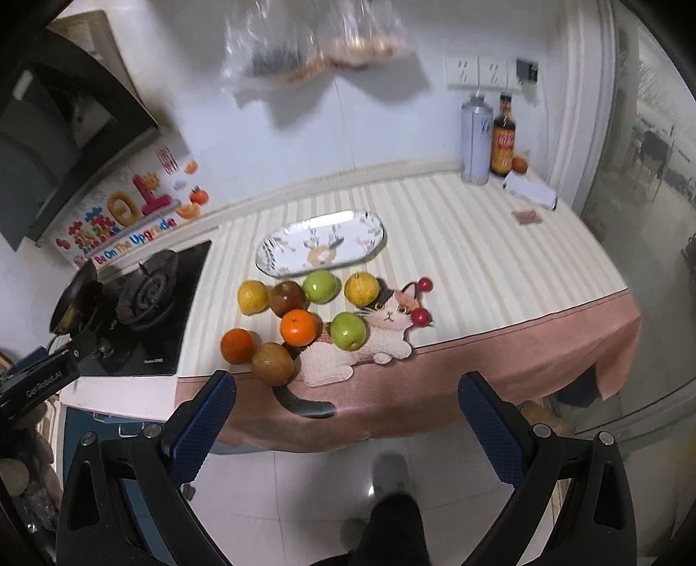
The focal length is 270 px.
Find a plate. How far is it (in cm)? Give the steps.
Location: (339, 238)
Opposite edges: (256, 256), (384, 230)
Size in the image = sqrt((384 - 256)**2 + (256 - 230)**2) = 131 px
Physical size ~ 28.1 cm
Depth = focal length * physical size / size in the image = 270 * 28.1 / 131 = 57.9 cm
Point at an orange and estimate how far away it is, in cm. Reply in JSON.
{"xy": [238, 346], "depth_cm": 41.9}
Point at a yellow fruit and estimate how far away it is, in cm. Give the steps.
Location: (361, 289)
Opposite edges: (349, 301), (373, 276)
Size in the image = sqrt((373 - 349)**2 + (301 - 276)**2) = 35 px
Physical size ~ 5.7 cm
Depth = focal length * physical size / size in the image = 270 * 5.7 / 35 = 44.0 cm
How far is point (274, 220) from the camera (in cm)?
67.5
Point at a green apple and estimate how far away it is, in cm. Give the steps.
Location: (349, 331)
Opposite edges: (334, 317), (362, 345)
Size in the image = sqrt((362 - 334)**2 + (345 - 317)**2) = 40 px
Physical size ~ 6.0 cm
Depth = focal length * physical size / size in the image = 270 * 6.0 / 40 = 40.5 cm
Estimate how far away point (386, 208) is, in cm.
61.0
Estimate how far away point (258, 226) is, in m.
0.68
